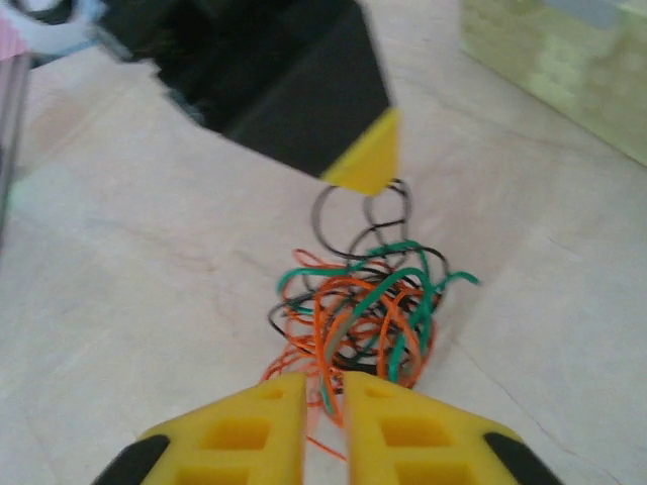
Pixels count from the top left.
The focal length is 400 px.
Can you estimate how far the spot at pixel <601, 456> is from the spot at pixel <441, 128> in cm? -> approximately 21.0 cm
How far does the spot at pixel <441, 128> lie from the point of view of this shot in cm? -> approximately 28.2 cm
What depth would a depth sensor at the camera report for the spot at pixel <602, 284> in cm? -> approximately 19.3 cm
Depth of the spot at pixel <62, 46> from the viewer in cm? -> approximately 54.4 cm
